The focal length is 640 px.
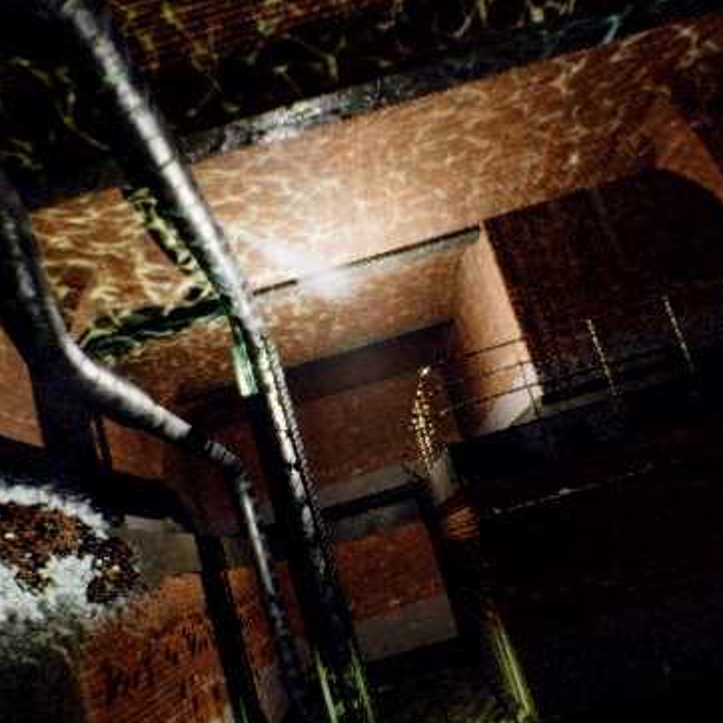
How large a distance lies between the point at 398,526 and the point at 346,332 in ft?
20.2

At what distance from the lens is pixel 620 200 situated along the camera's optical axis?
13329mm

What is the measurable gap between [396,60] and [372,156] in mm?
2313

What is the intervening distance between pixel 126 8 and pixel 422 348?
15.5 m

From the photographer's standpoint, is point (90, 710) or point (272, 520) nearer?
point (90, 710)

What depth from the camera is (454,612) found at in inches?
695

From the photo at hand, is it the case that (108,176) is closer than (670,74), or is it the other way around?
(108,176)

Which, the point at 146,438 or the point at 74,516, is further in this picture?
the point at 146,438

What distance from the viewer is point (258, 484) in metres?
21.8

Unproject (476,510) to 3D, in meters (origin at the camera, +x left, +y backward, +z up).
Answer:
(-1.73, -9.45, -2.28)

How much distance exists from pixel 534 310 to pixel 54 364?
8757 millimetres

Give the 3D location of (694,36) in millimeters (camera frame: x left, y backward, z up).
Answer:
(-4888, -10202, 4684)

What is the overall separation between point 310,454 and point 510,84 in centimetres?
1473

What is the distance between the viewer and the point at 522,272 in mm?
12956

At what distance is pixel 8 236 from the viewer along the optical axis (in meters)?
7.37

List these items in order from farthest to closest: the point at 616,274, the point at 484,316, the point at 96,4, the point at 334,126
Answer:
1. the point at 484,316
2. the point at 616,274
3. the point at 334,126
4. the point at 96,4

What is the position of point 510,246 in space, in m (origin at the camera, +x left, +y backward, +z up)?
(-2.94, -13.12, 2.19)

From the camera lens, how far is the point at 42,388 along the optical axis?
1245cm

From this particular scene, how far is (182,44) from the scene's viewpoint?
297 inches

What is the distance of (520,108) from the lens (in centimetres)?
1074

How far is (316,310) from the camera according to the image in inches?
629

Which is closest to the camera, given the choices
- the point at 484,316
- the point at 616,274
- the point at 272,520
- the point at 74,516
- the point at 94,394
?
the point at 74,516

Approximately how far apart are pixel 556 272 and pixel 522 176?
1.92 metres
